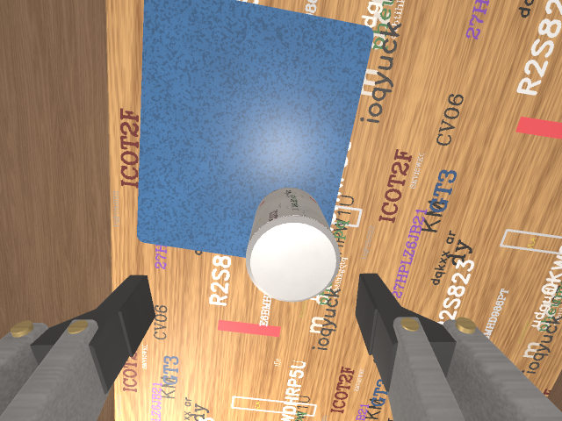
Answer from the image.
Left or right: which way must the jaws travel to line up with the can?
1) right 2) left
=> 1)
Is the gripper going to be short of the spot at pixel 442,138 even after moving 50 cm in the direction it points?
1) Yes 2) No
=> 2)
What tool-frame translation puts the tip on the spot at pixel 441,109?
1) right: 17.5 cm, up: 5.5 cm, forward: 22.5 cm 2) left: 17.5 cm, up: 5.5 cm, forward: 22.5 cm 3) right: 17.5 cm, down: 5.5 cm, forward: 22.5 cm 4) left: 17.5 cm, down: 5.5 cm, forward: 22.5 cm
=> 1)
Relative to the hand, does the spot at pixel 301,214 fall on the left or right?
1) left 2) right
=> 2)
